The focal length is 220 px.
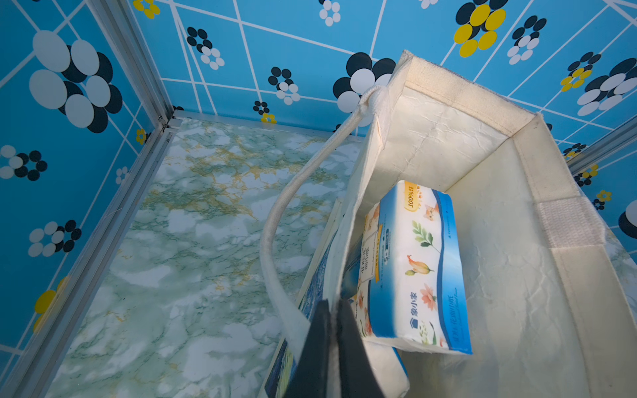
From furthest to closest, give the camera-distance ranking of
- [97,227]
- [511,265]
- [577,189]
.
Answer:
[97,227] > [511,265] > [577,189]

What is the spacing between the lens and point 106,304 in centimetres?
30.4

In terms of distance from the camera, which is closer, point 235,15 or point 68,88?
point 68,88

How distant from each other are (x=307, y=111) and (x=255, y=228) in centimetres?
30.6

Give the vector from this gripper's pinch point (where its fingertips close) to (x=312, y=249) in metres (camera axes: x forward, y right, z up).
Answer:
(0.308, -0.030, -0.055)

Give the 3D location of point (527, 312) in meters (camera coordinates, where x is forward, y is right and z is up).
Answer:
(0.192, 0.171, -0.102)

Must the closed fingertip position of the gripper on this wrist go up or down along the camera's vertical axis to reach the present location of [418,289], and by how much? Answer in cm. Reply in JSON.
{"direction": "down", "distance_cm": 2.7}

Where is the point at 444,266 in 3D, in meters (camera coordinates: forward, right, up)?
(0.195, 0.101, -0.065)

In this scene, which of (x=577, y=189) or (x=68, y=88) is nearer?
(x=577, y=189)

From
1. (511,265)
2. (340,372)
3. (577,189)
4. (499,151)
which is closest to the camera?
(340,372)

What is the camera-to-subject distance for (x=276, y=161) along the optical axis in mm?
489

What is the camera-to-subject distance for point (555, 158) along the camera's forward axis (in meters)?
0.202

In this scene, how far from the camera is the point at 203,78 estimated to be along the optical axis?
0.489 metres

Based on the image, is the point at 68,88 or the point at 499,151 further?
the point at 68,88

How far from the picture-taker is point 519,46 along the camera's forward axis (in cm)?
45.8

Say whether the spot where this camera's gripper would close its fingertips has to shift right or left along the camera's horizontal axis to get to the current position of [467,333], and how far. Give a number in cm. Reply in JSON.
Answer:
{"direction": "right", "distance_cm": 10.7}

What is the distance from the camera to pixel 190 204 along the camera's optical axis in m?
0.401

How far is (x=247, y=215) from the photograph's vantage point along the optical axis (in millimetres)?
411

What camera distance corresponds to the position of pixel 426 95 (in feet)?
0.741

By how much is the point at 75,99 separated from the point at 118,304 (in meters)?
0.292

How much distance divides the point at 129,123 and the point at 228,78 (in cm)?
21.1

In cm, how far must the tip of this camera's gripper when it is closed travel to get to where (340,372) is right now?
3.1

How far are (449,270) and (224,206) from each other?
0.370 meters

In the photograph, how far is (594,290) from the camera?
0.162 m

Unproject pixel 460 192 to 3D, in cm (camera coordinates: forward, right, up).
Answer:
(28.0, 16.5, -0.6)

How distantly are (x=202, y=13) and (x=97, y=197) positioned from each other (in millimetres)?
354

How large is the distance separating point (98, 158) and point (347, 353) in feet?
1.709
